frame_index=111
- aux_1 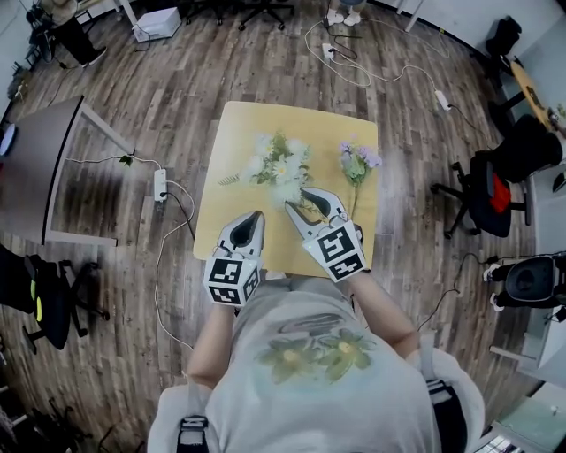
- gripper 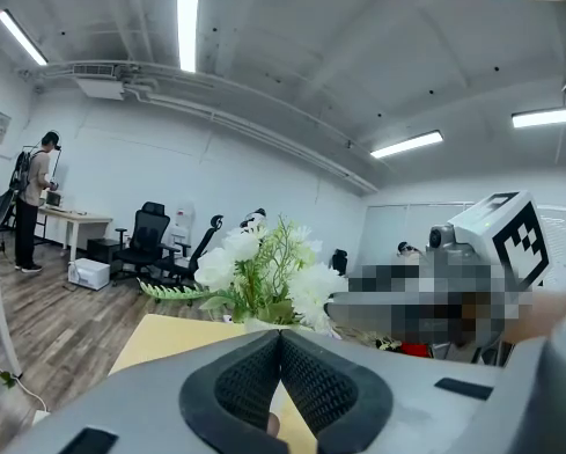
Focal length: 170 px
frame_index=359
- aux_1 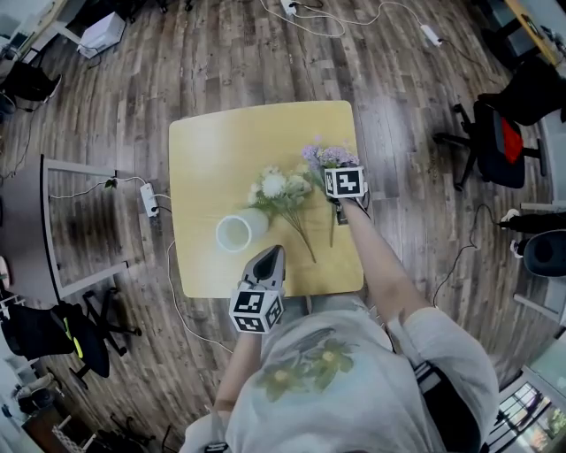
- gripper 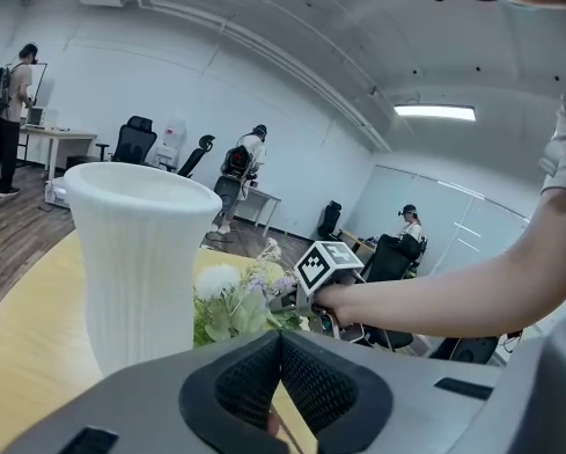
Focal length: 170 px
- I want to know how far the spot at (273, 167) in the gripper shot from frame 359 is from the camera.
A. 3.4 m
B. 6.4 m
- A
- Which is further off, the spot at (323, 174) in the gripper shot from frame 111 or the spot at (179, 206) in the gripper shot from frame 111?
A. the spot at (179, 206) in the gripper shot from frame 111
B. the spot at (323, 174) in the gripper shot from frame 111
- B
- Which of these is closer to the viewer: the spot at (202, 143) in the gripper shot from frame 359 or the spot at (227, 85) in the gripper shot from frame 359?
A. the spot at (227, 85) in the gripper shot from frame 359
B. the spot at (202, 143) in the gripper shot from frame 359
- B
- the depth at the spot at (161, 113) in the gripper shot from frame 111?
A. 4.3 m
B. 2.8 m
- B
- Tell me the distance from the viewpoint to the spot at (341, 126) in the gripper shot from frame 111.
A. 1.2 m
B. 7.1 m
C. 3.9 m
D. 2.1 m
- C
